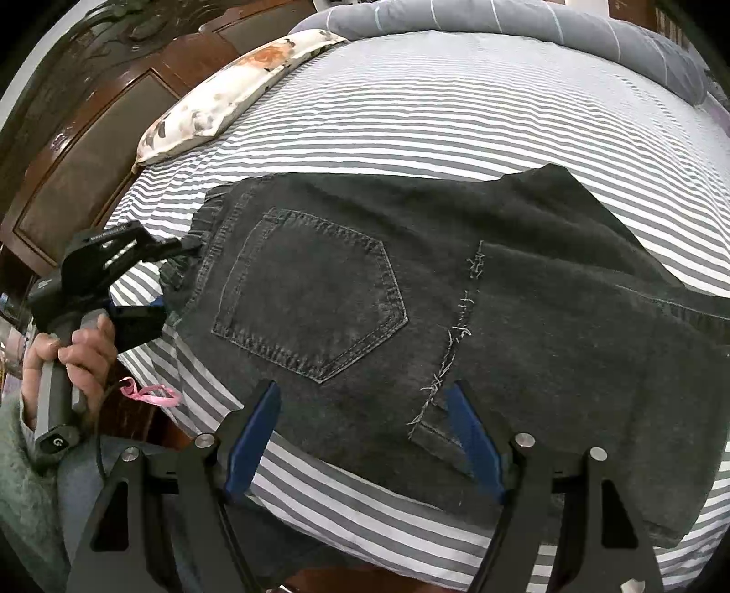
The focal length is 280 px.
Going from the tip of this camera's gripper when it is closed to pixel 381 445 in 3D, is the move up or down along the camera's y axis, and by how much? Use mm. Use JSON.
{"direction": "down", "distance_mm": 41}

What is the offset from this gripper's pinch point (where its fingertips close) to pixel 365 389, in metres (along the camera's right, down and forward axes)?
(0.001, 0.011, 0.032)

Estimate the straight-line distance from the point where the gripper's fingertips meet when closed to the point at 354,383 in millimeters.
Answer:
36

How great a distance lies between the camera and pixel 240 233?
236 millimetres

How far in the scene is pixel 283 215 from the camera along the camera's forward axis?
9.09 inches

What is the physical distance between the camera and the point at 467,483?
0.125 metres

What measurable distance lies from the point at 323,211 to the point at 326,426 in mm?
166

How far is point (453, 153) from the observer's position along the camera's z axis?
8.97 inches

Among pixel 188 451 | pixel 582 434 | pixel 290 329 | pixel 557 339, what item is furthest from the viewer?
pixel 290 329

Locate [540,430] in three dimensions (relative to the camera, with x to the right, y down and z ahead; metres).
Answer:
(0.098, 0.067, 0.121)

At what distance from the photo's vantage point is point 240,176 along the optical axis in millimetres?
322

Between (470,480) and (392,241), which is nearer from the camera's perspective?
(470,480)

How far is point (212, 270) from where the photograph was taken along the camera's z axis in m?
0.228

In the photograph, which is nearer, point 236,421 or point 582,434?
point 236,421

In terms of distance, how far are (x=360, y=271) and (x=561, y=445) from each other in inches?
6.74

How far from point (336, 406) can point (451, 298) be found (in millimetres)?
97

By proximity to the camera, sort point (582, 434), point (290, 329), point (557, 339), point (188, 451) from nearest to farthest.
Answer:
point (188, 451)
point (582, 434)
point (557, 339)
point (290, 329)

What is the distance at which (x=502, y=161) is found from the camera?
210mm

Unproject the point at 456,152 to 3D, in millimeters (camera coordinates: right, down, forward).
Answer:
(91, -151, 228)

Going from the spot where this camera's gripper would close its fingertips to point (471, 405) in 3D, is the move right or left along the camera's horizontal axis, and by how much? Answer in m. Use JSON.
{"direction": "right", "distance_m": 0.039}

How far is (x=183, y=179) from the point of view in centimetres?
39.9

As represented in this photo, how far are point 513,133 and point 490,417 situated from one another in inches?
11.34

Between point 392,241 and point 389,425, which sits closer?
point 389,425

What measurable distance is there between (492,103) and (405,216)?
239 millimetres

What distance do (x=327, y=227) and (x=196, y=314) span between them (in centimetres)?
13.8

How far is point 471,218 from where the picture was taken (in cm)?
18.6

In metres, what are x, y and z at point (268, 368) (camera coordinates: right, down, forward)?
(-0.065, 0.041, 0.183)
